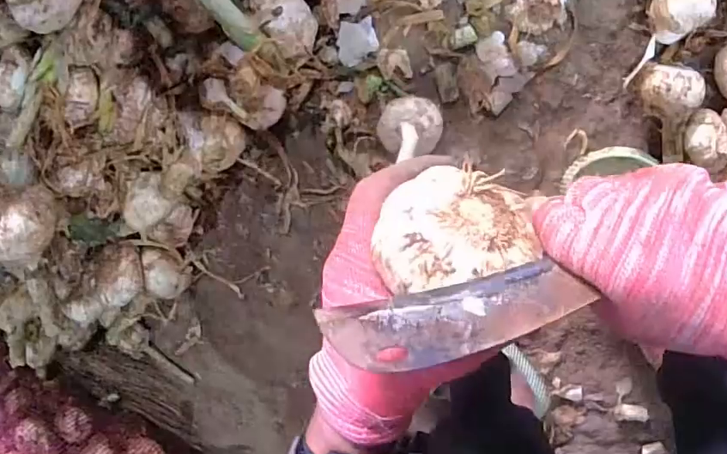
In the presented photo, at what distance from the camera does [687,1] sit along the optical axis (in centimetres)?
29.8

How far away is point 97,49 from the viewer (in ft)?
1.069

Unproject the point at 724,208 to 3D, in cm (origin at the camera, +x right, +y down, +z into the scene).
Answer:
(14.3, -0.8, 17.5)

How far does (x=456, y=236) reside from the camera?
7.70 inches

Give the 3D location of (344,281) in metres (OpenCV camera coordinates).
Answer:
(-0.009, 0.023, 0.225)

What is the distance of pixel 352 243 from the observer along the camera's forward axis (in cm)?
22.6

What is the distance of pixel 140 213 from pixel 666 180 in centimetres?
37.8

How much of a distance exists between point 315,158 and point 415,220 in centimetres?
27.1

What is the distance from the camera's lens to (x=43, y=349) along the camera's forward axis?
47.6cm

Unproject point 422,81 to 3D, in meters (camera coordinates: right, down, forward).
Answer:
(0.044, -0.116, 0.411)

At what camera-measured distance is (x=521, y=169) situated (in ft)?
1.371

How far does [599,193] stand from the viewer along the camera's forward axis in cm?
19.5

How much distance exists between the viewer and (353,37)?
1.328 feet

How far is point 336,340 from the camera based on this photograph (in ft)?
0.553
